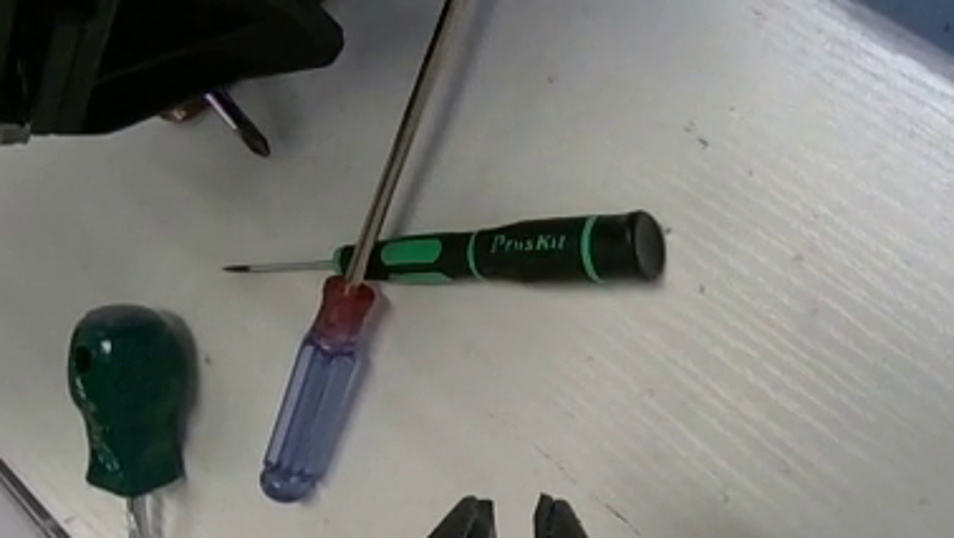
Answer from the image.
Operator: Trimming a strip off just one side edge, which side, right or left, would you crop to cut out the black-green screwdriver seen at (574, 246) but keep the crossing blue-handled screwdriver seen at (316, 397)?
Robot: right
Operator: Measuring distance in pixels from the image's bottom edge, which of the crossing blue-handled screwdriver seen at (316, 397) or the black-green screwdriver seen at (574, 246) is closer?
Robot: the crossing blue-handled screwdriver
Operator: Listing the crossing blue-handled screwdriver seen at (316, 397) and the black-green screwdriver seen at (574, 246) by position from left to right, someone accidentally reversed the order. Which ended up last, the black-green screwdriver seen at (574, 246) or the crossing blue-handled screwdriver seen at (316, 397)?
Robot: the crossing blue-handled screwdriver
